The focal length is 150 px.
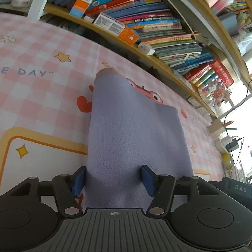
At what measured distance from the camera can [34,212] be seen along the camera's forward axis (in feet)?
0.160

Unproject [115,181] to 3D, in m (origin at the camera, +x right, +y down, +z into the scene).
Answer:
(-0.009, 0.050, 0.124)

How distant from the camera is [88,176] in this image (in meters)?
0.125

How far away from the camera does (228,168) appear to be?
479mm

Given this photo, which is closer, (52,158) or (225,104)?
(52,158)

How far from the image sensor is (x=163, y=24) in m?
0.404

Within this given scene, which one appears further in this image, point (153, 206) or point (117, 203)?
point (117, 203)

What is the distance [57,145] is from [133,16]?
0.455 meters

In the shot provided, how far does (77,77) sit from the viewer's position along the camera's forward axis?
24.4cm

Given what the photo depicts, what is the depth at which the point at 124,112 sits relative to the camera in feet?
0.581

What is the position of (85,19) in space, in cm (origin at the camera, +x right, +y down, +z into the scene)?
(-11.2, -32.1, 33.3)

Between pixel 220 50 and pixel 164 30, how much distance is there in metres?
0.302

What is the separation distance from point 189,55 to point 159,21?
0.638 feet

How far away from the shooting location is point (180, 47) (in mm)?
470

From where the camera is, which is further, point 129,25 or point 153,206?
point 129,25

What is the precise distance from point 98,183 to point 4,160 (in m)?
0.105

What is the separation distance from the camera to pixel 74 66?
255 millimetres
